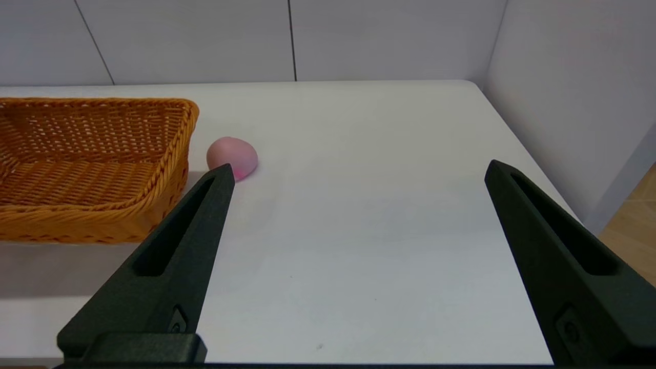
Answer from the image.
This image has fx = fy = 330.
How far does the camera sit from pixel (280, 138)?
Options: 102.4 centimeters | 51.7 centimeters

51.7 centimeters

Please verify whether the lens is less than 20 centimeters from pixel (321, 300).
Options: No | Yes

No

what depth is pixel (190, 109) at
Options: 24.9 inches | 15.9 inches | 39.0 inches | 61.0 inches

15.9 inches

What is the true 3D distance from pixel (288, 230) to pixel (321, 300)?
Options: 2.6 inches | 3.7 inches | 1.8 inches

3.7 inches

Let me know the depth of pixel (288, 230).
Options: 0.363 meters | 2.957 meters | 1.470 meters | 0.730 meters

0.363 meters

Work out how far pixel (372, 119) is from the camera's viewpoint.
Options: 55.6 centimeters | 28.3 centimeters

55.6 centimeters

